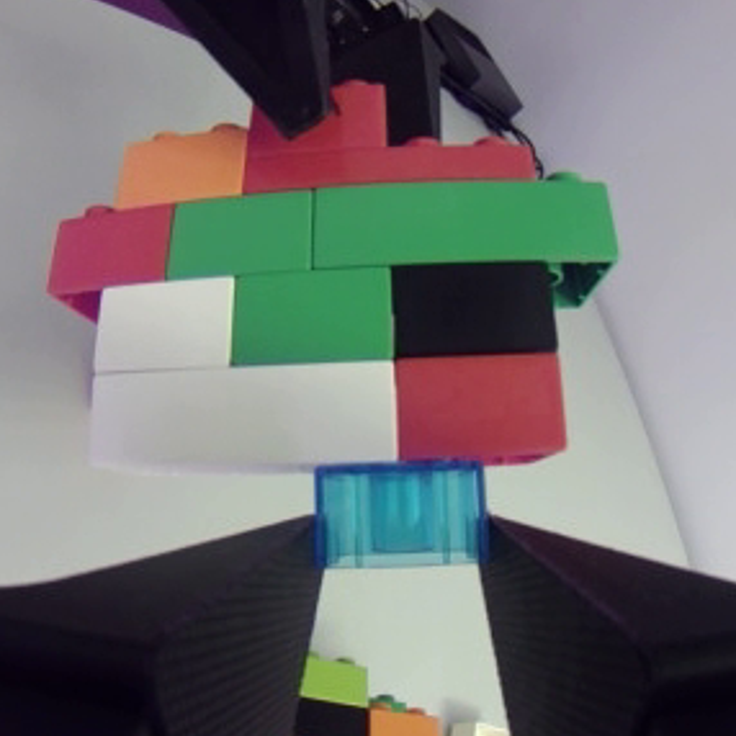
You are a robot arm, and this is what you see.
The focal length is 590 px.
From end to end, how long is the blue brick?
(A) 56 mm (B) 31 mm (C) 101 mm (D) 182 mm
B
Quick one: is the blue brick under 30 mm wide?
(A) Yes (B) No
A
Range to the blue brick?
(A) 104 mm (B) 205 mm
A
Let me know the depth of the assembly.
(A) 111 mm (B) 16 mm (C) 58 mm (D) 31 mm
A
